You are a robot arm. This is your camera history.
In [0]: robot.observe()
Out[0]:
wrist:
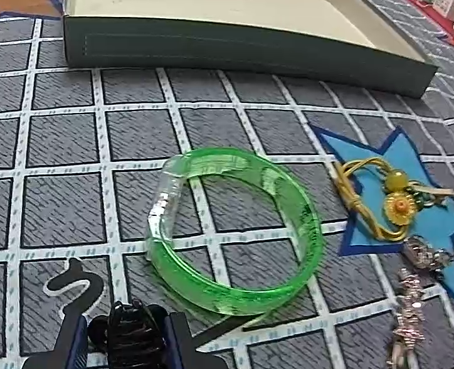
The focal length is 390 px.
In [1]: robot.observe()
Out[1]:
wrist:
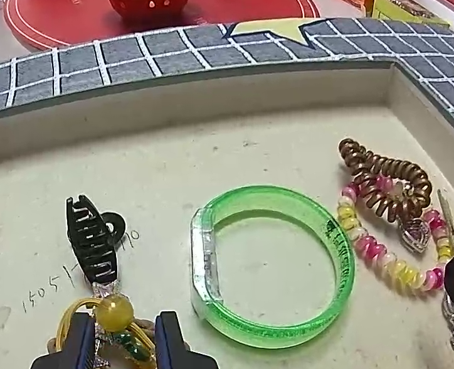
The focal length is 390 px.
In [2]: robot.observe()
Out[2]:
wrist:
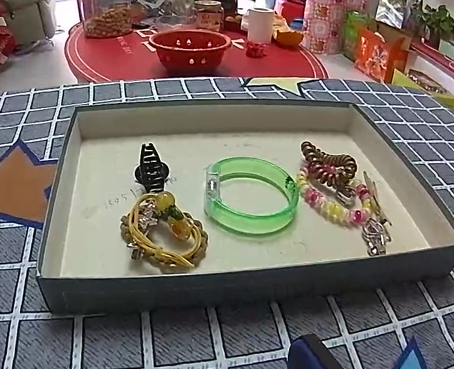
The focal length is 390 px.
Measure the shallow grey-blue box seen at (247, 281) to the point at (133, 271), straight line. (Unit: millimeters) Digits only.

74

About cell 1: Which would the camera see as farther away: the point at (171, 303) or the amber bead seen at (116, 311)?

point at (171, 303)

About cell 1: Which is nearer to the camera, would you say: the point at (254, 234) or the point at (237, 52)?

point at (254, 234)

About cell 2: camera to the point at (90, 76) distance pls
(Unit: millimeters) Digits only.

818

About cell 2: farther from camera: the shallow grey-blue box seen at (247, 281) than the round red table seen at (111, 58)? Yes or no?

no

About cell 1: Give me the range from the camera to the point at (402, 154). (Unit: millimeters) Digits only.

239

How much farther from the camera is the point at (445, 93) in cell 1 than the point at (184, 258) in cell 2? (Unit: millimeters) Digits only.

78

